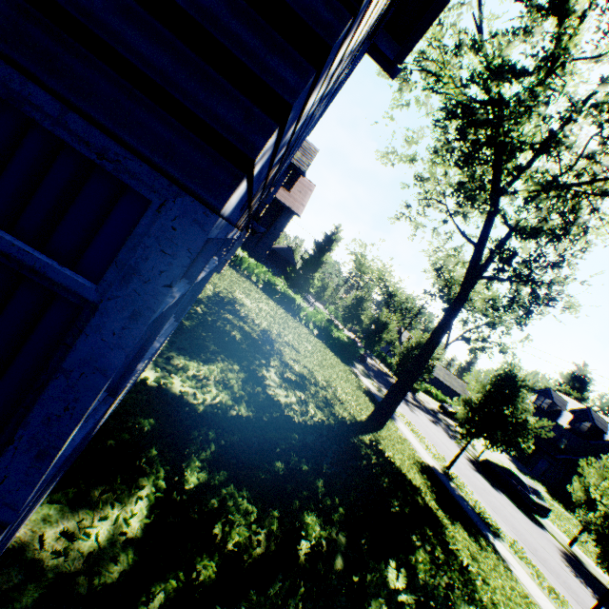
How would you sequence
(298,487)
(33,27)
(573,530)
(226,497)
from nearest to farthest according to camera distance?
(33,27) → (226,497) → (298,487) → (573,530)

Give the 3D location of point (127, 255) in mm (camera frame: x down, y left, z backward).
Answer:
(-189, 684, -1174)

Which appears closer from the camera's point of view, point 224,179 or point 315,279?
point 224,179

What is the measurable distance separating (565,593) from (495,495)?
728 cm

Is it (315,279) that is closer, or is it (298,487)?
(298,487)

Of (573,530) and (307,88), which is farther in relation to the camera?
(573,530)

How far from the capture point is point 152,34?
104 centimetres

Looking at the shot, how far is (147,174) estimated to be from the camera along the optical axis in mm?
1123

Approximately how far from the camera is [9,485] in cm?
127

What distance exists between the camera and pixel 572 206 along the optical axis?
42.9 ft

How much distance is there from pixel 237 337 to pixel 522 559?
14.1 meters

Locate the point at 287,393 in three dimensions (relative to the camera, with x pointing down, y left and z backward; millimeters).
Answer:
(2390, 447, -8180)

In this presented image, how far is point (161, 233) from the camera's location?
1.17 metres

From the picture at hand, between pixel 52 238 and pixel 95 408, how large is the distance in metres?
1.26

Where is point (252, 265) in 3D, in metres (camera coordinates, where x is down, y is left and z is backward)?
(-3.14, 4.23, -24.81)

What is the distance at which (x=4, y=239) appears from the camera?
109cm

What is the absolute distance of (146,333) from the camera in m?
2.14

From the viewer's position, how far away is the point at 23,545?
7.11 ft

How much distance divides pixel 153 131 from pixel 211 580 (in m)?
3.72

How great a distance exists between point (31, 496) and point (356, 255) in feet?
259

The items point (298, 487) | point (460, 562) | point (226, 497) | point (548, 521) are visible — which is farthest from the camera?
point (548, 521)

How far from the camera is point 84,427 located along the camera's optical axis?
6.16 feet

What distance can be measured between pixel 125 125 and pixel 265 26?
0.62m
